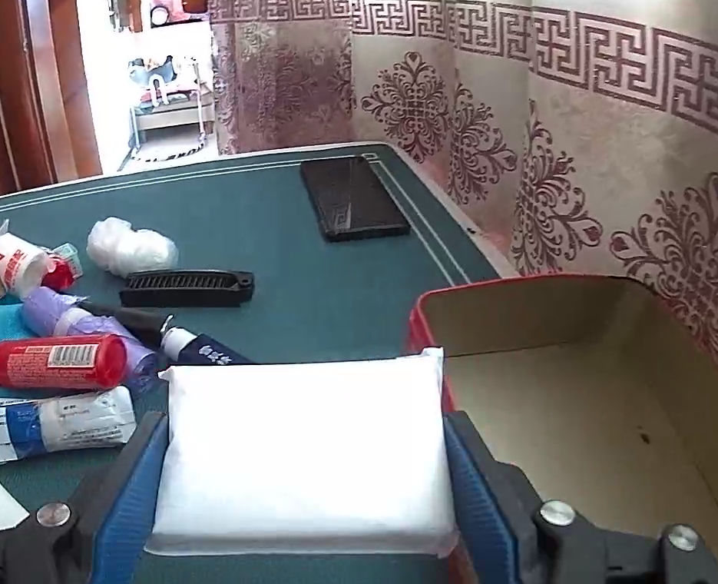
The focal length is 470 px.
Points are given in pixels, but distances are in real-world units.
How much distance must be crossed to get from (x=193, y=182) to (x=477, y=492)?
492 millimetres

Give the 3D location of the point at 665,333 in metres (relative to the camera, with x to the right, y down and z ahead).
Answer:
(0.205, 0.026, 0.266)

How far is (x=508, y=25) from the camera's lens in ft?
1.13

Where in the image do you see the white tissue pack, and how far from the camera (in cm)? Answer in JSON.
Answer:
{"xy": [306, 449], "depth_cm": 10.4}

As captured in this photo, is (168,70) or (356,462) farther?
(168,70)

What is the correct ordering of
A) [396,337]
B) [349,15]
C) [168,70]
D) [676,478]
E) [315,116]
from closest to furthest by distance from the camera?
[676,478] < [396,337] < [349,15] < [315,116] < [168,70]

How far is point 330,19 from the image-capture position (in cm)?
56.8

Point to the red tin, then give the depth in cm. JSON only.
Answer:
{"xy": [606, 388], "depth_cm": 28.1}

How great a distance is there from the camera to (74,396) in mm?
223

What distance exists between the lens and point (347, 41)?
57.4 cm

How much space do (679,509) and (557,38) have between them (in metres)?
0.29

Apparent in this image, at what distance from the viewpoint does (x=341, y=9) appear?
0.56 m

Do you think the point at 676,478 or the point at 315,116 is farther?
the point at 315,116

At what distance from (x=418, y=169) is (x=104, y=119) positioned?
259.8cm

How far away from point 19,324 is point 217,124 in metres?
0.49

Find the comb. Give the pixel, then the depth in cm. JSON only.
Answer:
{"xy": [187, 288], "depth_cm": 32.5}

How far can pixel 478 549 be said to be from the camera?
3.21 inches

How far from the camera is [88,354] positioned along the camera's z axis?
0.711ft

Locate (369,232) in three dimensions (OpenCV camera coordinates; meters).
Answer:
(0.010, -0.052, 0.413)

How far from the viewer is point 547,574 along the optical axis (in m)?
0.07
